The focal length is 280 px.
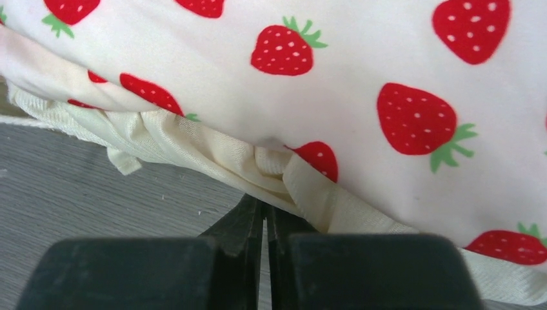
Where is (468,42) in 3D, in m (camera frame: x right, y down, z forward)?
(0.046, -0.027, 0.064)

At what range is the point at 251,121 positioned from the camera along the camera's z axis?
0.070 meters

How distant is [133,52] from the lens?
7.0 centimetres

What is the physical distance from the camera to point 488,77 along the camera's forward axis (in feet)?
0.206

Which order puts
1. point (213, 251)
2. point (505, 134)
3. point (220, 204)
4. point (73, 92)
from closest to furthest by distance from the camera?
point (213, 251), point (505, 134), point (73, 92), point (220, 204)

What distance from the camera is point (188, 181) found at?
0.229 metres

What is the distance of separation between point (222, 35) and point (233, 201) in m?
0.163

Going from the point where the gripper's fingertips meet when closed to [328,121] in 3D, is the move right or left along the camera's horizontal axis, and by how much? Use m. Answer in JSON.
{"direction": "right", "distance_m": 0.017}

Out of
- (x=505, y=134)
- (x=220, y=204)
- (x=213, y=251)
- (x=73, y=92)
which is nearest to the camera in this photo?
(x=213, y=251)

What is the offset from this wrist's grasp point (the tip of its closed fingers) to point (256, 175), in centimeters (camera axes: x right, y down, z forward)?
(-0.2, -1.2, -5.5)

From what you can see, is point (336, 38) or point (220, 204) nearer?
point (336, 38)

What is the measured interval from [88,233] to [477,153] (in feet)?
0.892

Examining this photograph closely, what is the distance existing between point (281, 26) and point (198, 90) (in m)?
0.027

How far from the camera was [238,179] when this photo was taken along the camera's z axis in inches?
3.78

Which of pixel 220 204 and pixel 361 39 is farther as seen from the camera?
pixel 220 204

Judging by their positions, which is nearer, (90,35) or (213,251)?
(213,251)

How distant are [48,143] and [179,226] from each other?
0.155 metres

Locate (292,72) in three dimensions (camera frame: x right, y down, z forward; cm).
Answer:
(0.6, -2.2, 7.0)

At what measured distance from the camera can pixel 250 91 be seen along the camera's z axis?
69 millimetres

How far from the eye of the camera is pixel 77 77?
0.091 meters

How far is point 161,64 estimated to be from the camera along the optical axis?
0.070 meters

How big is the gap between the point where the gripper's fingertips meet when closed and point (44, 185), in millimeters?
224

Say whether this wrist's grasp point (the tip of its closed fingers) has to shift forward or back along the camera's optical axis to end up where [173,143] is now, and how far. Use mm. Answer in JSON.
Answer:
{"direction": "back", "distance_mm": 55}

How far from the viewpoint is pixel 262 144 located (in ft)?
0.248

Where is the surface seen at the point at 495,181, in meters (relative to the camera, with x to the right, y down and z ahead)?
(0.049, 0.005, 0.061)

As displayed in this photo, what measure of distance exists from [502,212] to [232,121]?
6.6 cm
